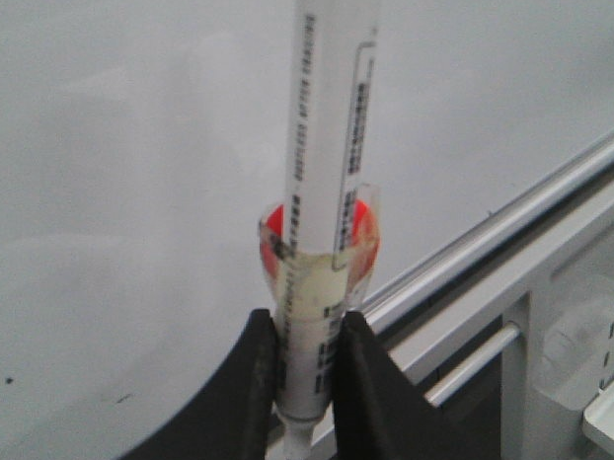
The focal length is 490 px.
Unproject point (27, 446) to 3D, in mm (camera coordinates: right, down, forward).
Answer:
(-89, 68, 159)

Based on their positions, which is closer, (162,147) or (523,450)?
(162,147)

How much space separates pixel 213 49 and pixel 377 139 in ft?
0.246

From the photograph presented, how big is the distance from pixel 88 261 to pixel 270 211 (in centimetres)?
6.3

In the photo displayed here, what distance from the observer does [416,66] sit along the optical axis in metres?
0.184

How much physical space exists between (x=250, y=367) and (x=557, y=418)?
1.572ft

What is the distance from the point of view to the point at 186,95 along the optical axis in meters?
0.140

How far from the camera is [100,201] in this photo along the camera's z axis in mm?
140

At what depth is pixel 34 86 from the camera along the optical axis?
119mm

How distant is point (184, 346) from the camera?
0.177m

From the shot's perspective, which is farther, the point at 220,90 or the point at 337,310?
the point at 220,90

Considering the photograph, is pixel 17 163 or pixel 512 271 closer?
pixel 17 163

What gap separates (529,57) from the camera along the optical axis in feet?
0.716

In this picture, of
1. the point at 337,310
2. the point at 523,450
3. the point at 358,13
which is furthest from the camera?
the point at 523,450

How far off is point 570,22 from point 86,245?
0.745 ft

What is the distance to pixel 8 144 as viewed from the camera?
0.122 m

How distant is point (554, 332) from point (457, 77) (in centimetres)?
25.3

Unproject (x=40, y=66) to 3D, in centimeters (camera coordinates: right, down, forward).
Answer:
(-6.5, -4.0, 11.9)

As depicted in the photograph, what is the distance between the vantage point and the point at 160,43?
131mm

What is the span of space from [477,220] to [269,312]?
16.7cm

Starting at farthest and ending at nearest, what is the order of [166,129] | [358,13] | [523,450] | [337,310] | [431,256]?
[523,450], [431,256], [166,129], [337,310], [358,13]

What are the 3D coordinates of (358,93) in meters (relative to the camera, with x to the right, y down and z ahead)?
(0.009, -0.025, 0.087)

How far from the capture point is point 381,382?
0.084 meters
